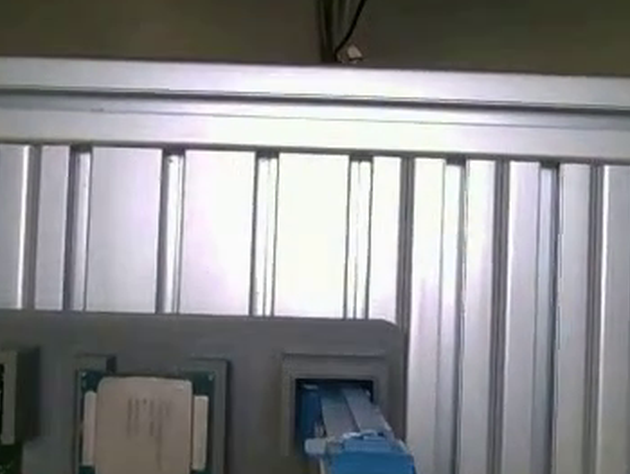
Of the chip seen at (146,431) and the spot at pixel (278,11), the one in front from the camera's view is the chip seen at (146,431).
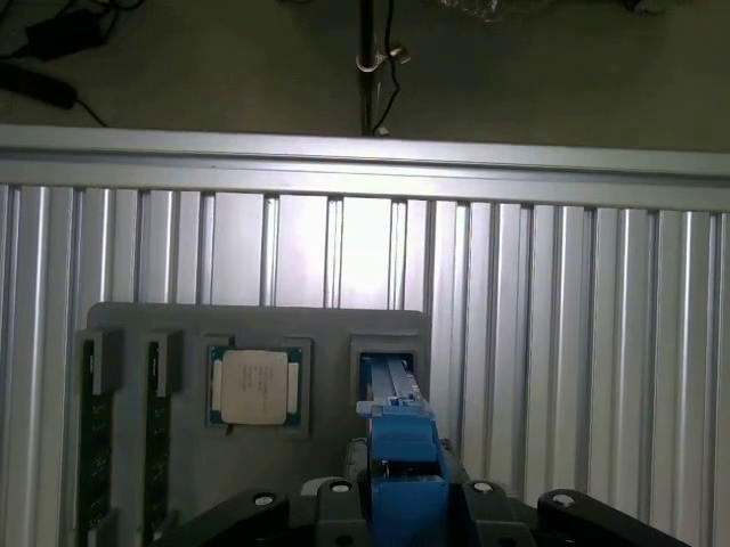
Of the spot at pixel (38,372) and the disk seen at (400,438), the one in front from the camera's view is the disk seen at (400,438).
